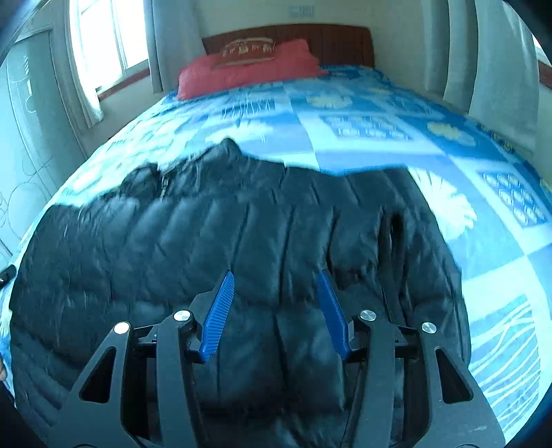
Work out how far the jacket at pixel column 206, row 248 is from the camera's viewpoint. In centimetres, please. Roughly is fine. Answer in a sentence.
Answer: The jacket at pixel column 206, row 248 sits 18 centimetres from the camera.
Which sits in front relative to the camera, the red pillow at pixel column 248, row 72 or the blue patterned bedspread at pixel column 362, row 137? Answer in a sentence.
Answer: Of the red pillow at pixel column 248, row 72 and the blue patterned bedspread at pixel column 362, row 137, nearest the camera position is the blue patterned bedspread.
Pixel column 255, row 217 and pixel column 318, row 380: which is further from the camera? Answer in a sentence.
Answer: In this photo, of pixel column 255, row 217 and pixel column 318, row 380, the more distant one is pixel column 255, row 217.
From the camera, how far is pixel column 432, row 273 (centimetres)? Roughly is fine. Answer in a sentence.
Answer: Relative to the camera, pixel column 432, row 273 sits at a depth of 12 centimetres.
